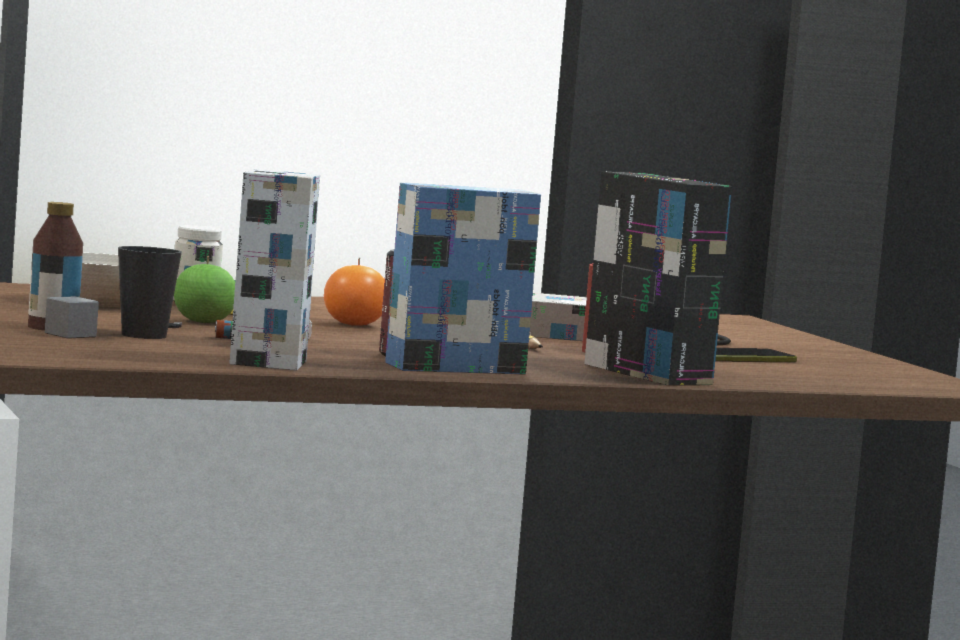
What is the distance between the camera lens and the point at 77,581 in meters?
5.020

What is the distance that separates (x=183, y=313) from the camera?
3.007m

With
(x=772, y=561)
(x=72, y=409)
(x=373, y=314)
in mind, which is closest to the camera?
(x=373, y=314)

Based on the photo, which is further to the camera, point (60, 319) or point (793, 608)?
point (793, 608)

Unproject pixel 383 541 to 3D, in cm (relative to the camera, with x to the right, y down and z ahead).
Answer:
(-22.1, 50.8, 566.6)

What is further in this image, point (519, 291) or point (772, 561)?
point (772, 561)

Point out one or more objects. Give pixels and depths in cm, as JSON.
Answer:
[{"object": "phone", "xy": [753, 355], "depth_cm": 308.7}, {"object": "cup", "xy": [147, 289], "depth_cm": 281.5}]

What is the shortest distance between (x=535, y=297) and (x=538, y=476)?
1.312 metres

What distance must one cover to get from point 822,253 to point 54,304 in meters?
1.924

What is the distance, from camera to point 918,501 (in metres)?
4.725

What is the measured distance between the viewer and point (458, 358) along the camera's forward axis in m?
2.761

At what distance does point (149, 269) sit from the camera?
281.0 centimetres

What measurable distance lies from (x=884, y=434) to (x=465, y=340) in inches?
81.98

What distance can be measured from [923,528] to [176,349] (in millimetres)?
2336

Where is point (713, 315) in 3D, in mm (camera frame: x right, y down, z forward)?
(267, -5, 2822)

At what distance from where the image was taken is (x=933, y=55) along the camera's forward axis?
460.8 cm

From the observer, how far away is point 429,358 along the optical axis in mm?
2748

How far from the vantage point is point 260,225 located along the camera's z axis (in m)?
2.657
